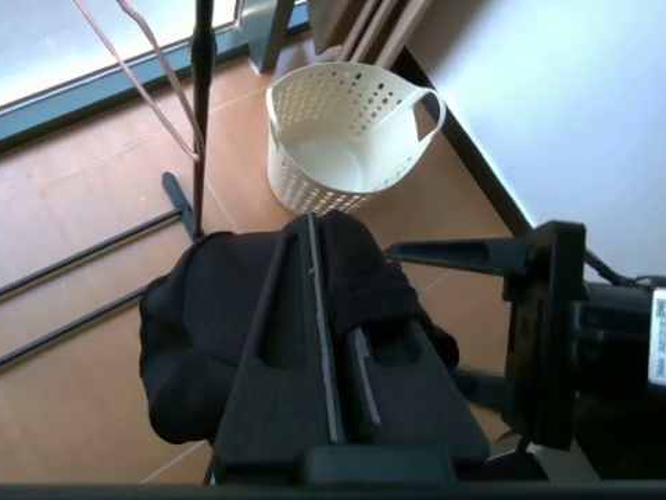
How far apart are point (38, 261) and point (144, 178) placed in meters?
0.364

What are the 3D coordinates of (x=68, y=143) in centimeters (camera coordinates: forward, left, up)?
(120.4, 74.3, 30.0)

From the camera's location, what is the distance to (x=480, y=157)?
5.171 ft

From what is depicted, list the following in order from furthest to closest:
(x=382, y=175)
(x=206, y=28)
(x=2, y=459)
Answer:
(x=382, y=175), (x=2, y=459), (x=206, y=28)

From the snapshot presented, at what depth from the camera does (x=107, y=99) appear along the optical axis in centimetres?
126.1

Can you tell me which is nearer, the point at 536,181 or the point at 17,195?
the point at 17,195

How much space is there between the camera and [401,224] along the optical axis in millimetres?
1543

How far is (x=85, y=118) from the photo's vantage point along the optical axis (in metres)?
1.238

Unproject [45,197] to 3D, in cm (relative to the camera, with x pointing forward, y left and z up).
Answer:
(115.5, 78.1, 14.2)

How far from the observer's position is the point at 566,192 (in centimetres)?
139.0

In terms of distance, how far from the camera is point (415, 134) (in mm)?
1267

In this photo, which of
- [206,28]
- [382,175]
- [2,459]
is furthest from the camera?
[382,175]

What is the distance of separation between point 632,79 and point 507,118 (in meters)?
0.351

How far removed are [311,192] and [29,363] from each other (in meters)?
0.839

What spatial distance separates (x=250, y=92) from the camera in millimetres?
1482

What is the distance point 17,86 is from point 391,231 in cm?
118.9

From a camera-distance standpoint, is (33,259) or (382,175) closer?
(33,259)

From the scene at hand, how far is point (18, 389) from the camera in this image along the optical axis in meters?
1.046

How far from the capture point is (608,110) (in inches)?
45.00

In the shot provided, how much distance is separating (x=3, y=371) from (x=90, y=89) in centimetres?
80.0

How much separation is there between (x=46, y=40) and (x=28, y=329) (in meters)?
0.750

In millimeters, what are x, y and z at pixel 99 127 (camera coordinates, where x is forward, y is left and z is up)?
(1244, 673, 356)
